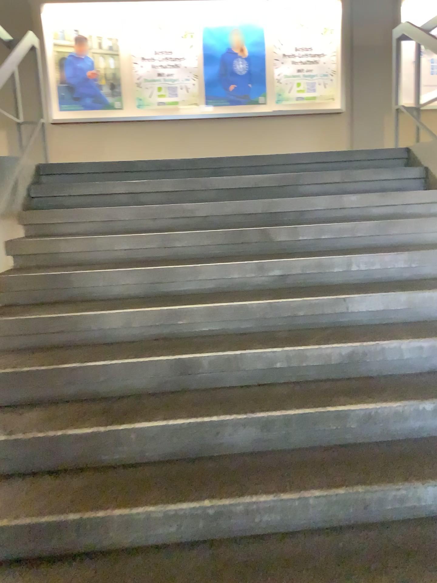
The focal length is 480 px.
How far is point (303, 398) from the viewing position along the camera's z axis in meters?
2.00

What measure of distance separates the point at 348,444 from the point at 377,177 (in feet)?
6.97

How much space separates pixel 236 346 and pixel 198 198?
1424 mm

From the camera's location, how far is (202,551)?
161 cm

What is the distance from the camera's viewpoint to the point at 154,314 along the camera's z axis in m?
2.39

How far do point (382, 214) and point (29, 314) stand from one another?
215 cm

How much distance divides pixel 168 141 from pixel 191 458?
270cm

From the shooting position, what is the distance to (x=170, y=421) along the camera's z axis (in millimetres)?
1882

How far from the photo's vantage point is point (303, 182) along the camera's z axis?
337 centimetres

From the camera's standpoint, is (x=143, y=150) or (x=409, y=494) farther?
(x=143, y=150)

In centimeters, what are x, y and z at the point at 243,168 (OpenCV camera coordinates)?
(19, -85, 355)

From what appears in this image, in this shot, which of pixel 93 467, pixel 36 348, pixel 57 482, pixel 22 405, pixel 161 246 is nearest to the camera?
pixel 57 482

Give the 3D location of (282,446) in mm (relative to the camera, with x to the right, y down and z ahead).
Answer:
(257, 641, 1923)

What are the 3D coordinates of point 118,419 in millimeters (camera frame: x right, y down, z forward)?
(-391, 528, 1907)

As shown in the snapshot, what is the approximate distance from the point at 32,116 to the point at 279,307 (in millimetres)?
2248

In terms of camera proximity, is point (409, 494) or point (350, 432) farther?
point (350, 432)

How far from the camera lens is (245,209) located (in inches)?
123

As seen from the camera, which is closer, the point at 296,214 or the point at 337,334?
the point at 337,334

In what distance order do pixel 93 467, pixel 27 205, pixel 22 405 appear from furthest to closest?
1. pixel 27 205
2. pixel 22 405
3. pixel 93 467

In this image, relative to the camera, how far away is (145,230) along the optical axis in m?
3.04

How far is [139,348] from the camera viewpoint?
224 centimetres

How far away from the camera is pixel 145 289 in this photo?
2543mm

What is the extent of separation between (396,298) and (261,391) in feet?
3.12
